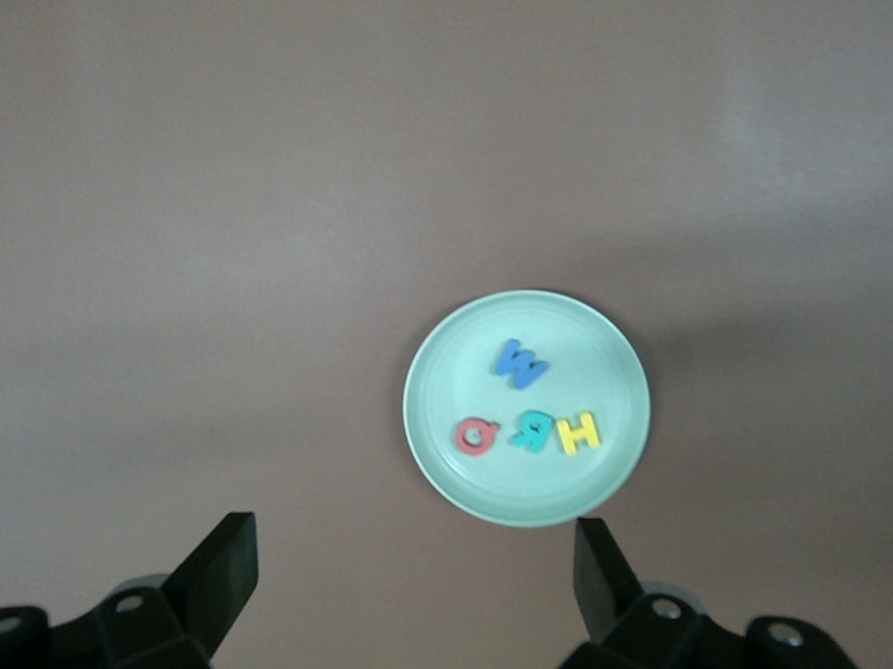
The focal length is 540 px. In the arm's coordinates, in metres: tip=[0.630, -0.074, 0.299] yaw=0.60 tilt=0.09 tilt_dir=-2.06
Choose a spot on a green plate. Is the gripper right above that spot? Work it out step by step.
Green plate: at (447, 371)
Going straight down, the gripper lands at: (467, 367)
Error right in the image ≈ -0.017 m
Error up in the image ≈ -0.003 m
Image right, in the arm's axes = (cos(yaw), sin(yaw)) = (cos(0.60), sin(0.60)) = (0.825, 0.565)
Image up, in the arm's axes = (-sin(yaw), cos(yaw)) = (-0.565, 0.825)
Move = error right · image right + error up · image up = -0.017 · (0.825, 0.565) + (-0.003) · (-0.565, 0.825) = (-0.012, -0.012) m
Target = tip + move = (0.630, -0.074) + (-0.012, -0.012) = (0.618, -0.086) m
Length of the move = √((-0.012)² + (-0.012)²) = 0.017 m
Lined up (within 0.02 m)? 0.017 < 0.02, so yes
